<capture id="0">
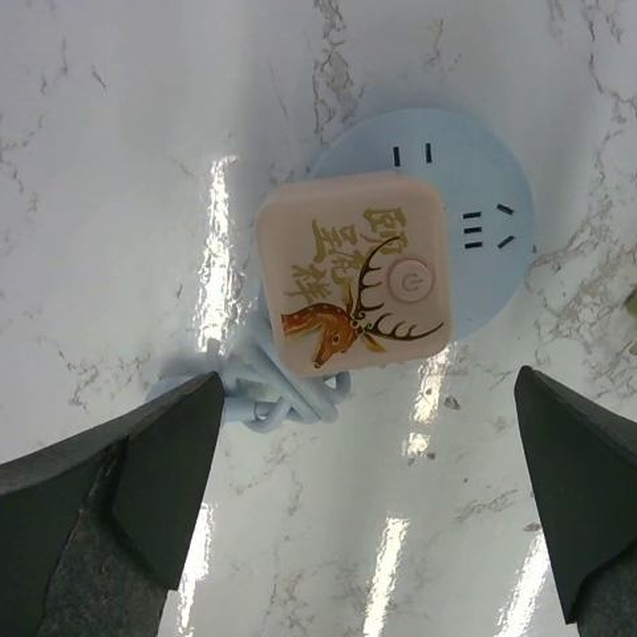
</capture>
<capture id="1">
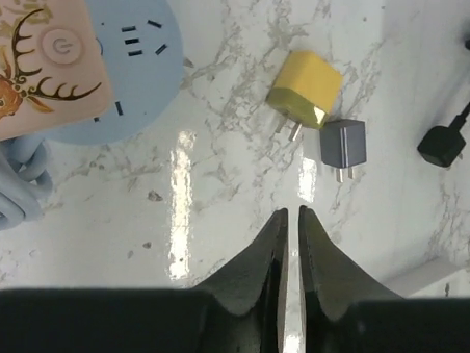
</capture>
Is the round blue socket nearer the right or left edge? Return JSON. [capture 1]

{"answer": "left"}

